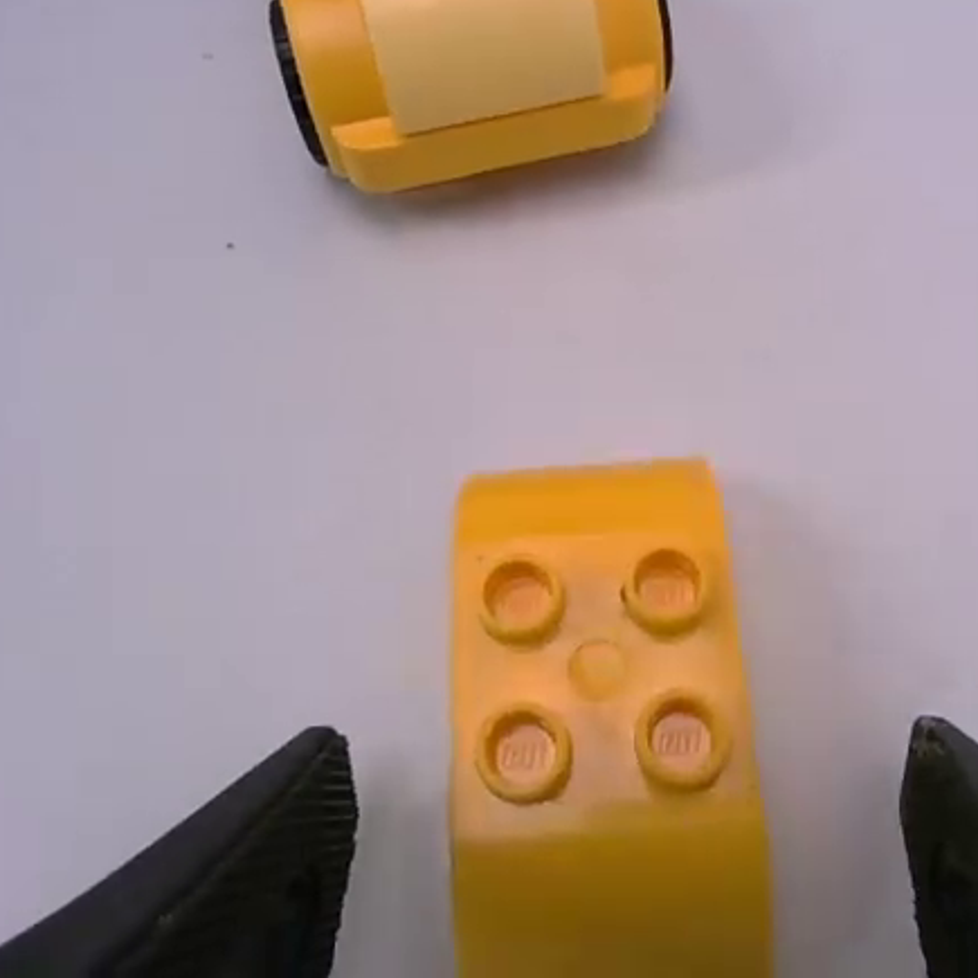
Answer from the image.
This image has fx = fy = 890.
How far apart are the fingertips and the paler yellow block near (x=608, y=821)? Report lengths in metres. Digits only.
0.011

